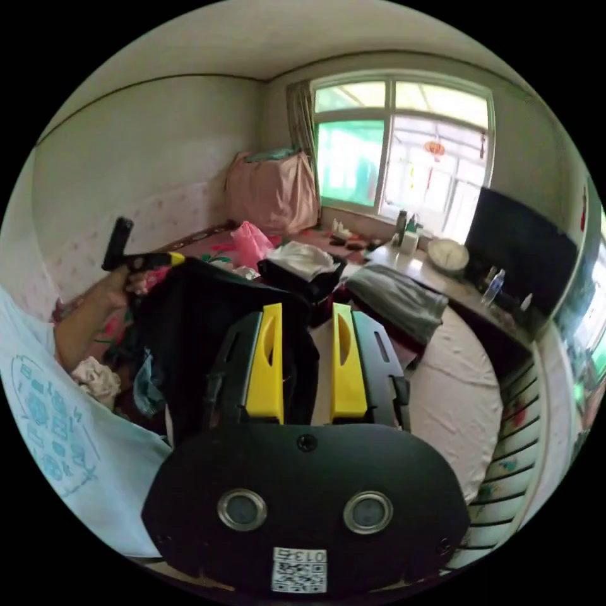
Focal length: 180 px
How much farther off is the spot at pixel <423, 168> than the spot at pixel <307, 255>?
1.4 ft
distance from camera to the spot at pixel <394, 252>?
4.3 ft
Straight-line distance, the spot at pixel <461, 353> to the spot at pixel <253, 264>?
4.2 ft
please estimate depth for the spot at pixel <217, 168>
5.9 ft
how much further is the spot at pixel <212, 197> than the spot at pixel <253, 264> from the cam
2.9 ft
